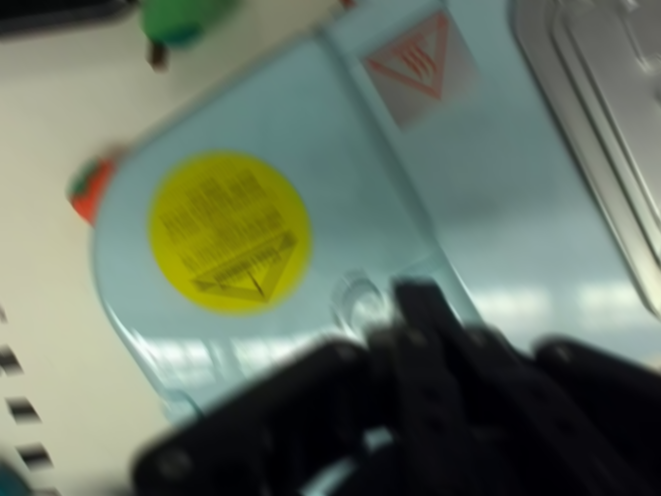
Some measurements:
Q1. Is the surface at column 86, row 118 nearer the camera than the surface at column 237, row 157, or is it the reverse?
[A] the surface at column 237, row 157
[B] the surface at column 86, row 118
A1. [A]

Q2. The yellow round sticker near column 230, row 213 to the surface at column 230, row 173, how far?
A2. 1.6 centimetres.

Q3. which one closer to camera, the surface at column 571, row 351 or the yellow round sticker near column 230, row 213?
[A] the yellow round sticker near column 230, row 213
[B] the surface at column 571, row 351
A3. [B]

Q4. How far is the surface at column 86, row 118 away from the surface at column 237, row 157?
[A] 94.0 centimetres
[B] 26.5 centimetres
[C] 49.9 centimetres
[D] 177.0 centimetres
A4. [B]

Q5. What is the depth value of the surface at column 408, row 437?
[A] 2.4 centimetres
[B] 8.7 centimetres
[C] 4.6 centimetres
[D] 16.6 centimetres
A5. [B]

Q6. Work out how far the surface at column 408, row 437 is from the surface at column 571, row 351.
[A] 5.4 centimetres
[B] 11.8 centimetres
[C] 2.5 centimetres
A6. [A]

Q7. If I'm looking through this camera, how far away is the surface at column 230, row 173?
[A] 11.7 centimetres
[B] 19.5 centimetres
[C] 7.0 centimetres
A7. [B]

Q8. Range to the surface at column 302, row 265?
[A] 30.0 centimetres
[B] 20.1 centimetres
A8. [B]

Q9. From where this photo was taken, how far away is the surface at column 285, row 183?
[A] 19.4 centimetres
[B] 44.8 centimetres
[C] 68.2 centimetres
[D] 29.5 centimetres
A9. [A]

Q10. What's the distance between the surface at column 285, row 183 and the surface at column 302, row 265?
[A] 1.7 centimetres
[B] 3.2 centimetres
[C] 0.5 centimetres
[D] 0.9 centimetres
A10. [B]

